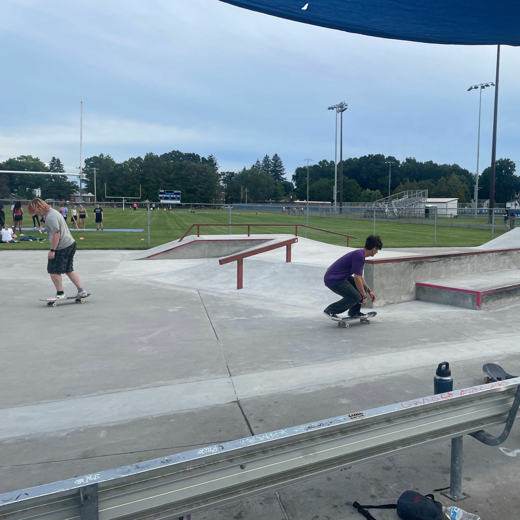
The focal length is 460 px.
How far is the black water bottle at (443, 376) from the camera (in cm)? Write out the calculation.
Edge pixels: (443, 361), (444, 392)
Actual span ≈ 25.1 cm
Apparent span = √((444 - 443)² + (392 - 361)²) = 31 px
Depth = focal length × actual span / apparent span = 460 × 25.1 / 31 = 372.5 cm
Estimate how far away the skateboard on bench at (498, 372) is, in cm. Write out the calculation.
Edge pixels: (484, 382), (518, 376)
Actual span ≈ 33.3 cm
Apparent span = √((518 - 484)² + (382 - 376)²) = 35 px
Depth = focal length × actual span / apparent span = 460 × 33.3 / 35 = 437.7 cm
